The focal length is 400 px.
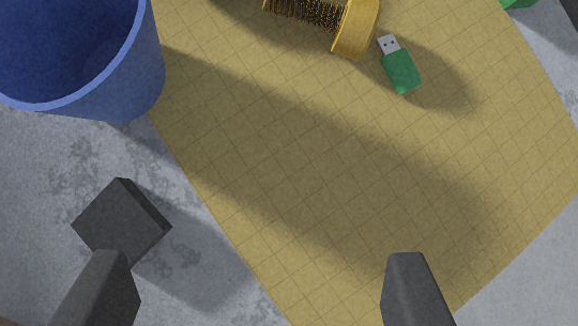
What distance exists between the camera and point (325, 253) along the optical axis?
22.8cm

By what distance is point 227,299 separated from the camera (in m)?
0.223

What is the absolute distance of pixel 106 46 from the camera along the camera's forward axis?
0.729 ft

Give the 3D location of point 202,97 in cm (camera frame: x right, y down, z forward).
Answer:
(-5.0, -3.8, 22.9)

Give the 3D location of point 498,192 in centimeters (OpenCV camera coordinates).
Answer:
(13.7, 1.9, 24.1)

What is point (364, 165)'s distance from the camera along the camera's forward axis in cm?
23.4

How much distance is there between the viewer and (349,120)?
0.235 metres

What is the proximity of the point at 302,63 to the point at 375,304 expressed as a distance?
0.493 ft

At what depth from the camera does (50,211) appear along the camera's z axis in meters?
0.217

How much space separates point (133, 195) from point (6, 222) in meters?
0.102

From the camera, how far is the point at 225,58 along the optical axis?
0.232 meters

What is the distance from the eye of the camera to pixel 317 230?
0.750 ft

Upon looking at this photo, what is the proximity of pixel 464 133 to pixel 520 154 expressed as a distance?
0.157ft
